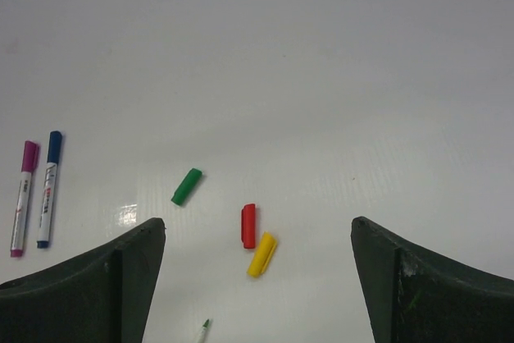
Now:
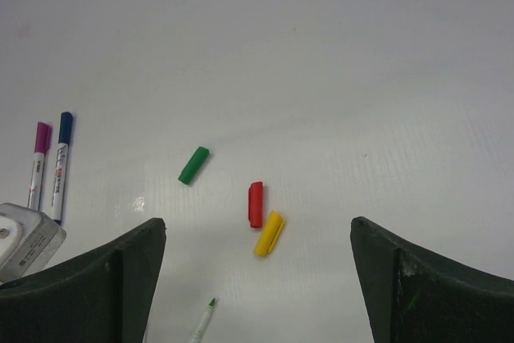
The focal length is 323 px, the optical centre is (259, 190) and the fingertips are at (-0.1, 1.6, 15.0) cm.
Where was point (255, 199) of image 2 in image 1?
[248, 220]
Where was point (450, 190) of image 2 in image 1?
[432, 212]
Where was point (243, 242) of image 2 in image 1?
[236, 263]
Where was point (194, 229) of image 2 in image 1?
[187, 249]
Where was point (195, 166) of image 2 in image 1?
[188, 188]
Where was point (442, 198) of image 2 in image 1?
[425, 219]
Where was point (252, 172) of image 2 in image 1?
[244, 193]
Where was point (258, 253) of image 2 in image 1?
[251, 273]
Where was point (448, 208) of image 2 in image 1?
[430, 229]
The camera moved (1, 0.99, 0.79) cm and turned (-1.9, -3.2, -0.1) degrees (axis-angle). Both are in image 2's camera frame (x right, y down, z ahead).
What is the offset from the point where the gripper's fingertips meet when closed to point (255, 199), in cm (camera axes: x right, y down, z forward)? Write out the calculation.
In image 1: (248, 220)
Lens distortion: small
With the camera's turn undone = (248, 220) rotated by (1.9, 3.2, 0.1) degrees = (266, 209)
Parallax in x = 266 - 255 = 11 px
Pixels from centre = 266 - 259 = 7 px
Depth = (focal length * move right - pixels from centre * move ahead) / parallax = (323 * 1 - 7 * 0.79) / 11 = (323 - 5.53) / 11 = 317.47 / 11 = 28.9 cm
Right of the camera = (x - centre x) * depth / focal length = (255 - 259) * 28.9 / 323 = -0.4 cm
Down from the camera = (y - centre y) * depth / focal length = (199 - 190) * 28.9 / 323 = 0.8 cm
Offset = (right, down, depth) - fingertips = (-0.4, 0.8, 28.9) - (-0.1, 1.6, 15.0) = (-0.3, -0.8, 13.9) cm
Between the fingers? no
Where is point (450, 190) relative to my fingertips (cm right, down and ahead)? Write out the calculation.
In image 1: (432, 212)
Lens distortion: small
With the camera's turn undone = (432, 212) rotated by (1.9, 3.2, 0.1) degrees = (456, 202)
Parallax in y = 202 - 190 = 12 px
Pixels from centre = 202 - 190 = 12 px
Depth = (focal length * move down - pixels from centre * move ahead) / parallax = (323 * 0.99 - 12 * 0.79) / 12 = (319.77 - 9.48) / 12 = 310.29 / 12 = 25.9 cm
Right of the camera ~ 15.5 cm
Down from the camera ~ 0.0 cm
Offset = (right, down, depth) - fingertips = (15.5, 0.0, 25.9) - (-0.1, 1.6, 15.0) = (15.6, -1.6, 10.9) cm
Between the fingers? no
